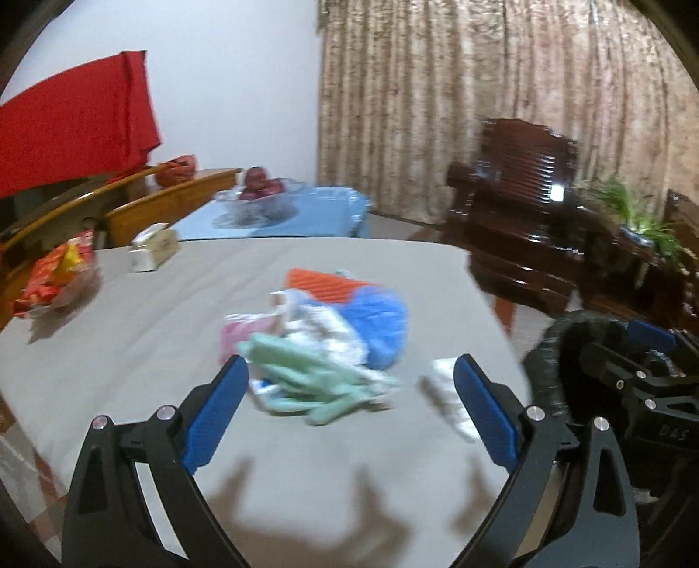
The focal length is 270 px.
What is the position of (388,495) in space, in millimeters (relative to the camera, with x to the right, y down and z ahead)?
(30, 170, 170)

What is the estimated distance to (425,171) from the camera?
205.3 centimetres

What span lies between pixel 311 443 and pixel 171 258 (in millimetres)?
554

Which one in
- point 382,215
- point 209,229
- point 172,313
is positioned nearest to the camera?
point 172,313

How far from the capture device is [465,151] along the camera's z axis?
1.770 m

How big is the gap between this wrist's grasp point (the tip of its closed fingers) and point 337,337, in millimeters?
120

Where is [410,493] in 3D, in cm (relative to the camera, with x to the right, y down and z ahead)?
(4.9, 17.0, 17.0)

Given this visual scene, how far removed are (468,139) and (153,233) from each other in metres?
2.076

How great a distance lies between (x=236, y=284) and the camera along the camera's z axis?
0.439 meters

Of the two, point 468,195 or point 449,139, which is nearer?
point 468,195

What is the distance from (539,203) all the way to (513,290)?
683 millimetres

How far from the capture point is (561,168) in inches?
49.14

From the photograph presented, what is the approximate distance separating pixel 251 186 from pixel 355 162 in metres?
1.899

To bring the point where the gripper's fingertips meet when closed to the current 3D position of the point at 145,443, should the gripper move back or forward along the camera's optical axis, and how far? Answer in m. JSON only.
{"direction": "back", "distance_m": 0.081}

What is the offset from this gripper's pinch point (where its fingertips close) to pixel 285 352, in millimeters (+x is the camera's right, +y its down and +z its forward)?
(-55, 20, 84)

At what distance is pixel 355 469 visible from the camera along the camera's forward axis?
7.53 inches

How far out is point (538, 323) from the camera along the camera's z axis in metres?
1.092

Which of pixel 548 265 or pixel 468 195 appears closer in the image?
pixel 548 265

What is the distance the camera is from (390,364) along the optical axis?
0.275 metres

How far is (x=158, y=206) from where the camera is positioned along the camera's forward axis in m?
1.027

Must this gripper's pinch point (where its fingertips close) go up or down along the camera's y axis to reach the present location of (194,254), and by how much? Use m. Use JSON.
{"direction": "up", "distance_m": 0.113}

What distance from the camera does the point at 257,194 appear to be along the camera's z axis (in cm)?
68.5

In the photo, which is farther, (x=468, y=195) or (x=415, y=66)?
(x=415, y=66)

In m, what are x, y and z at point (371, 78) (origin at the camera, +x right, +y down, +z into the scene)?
(0.177, -1.829, 1.838)

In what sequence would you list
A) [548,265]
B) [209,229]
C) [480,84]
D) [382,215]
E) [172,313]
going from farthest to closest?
[382,215] → [480,84] → [548,265] → [209,229] → [172,313]

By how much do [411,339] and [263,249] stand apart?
38.0 centimetres

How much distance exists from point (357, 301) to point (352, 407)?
0.110 metres
